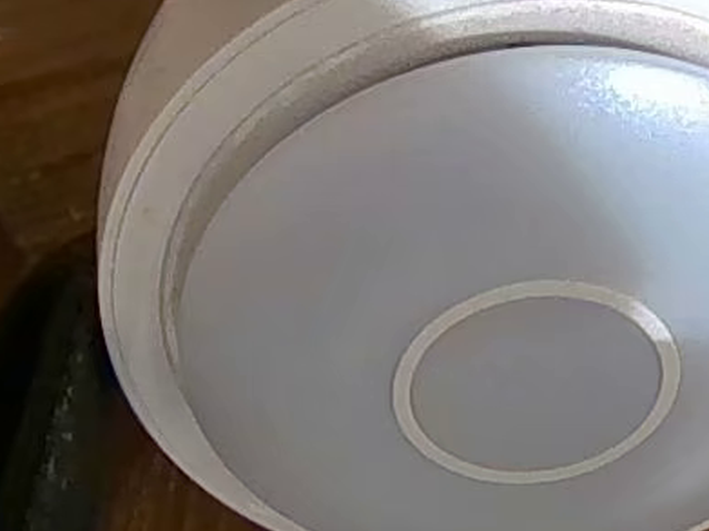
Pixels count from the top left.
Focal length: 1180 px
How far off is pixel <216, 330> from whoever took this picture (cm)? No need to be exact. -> 11 cm.
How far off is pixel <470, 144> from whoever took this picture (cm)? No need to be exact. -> 10 cm.
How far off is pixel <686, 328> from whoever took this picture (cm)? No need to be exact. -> 11 cm.
